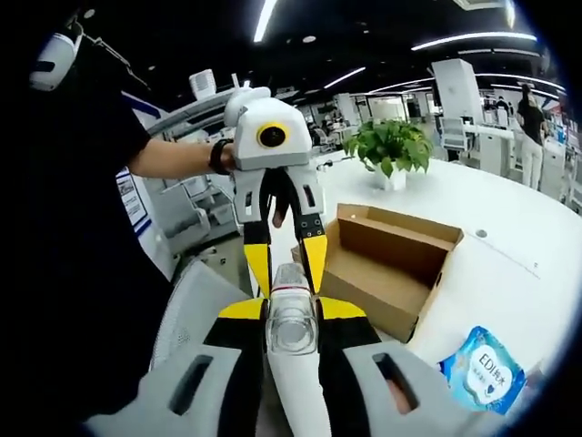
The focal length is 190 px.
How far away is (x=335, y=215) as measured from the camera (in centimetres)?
68.0

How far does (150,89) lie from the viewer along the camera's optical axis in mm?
2131

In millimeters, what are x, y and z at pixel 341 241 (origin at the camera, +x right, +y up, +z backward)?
(132, -70, -494)

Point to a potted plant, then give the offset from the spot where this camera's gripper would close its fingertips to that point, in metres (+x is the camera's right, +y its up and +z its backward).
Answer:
[393, 149], offset (0.361, 0.295, -0.476)

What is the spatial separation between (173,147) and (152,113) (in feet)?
11.64

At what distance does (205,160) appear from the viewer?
282 millimetres

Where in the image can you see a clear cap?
(292, 323)

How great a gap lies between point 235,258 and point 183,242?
634mm

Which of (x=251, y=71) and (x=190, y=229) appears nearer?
(x=190, y=229)

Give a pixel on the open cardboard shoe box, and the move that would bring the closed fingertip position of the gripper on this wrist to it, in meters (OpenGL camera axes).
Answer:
(386,265), offset (0.207, -0.059, -0.263)

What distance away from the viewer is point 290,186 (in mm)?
191

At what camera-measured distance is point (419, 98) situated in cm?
409.6

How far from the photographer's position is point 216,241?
2601mm

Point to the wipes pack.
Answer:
[482,369]

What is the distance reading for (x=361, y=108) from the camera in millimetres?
5283

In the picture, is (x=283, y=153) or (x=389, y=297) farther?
(x=389, y=297)

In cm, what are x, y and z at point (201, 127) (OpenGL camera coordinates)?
(-193.8, 189.5, -349.0)

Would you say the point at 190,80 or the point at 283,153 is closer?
the point at 283,153

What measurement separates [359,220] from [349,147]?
0.39 metres

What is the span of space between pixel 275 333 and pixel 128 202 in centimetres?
220.5

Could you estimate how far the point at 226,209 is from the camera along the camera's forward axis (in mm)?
2613
